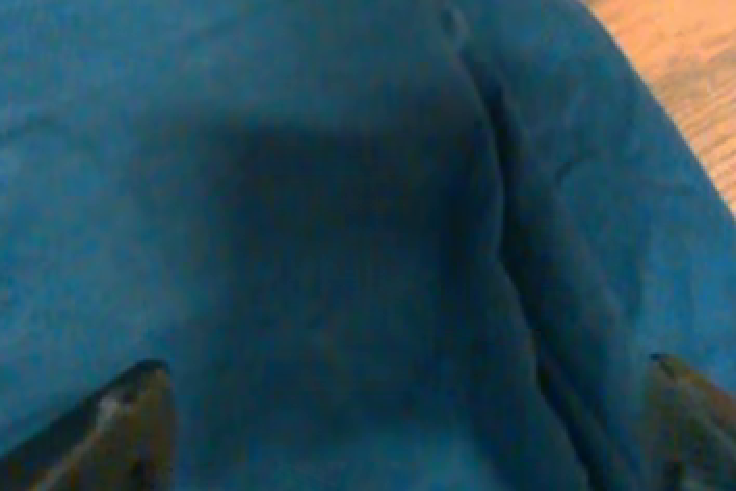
Forward gap along the gripper's axis between gripper tips and the navy garment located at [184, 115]? Round it. Answer in a sentence.

Counting only the direction the gripper points, the navy garment is ahead of the jaw tips by 7 cm.

To get the tool pointing straight at the navy garment, which way do I go and by how much? Round it. Answer in a sentence.

For a straight-on approach to the navy garment, shift the end effector 5 cm left and 2 cm up.

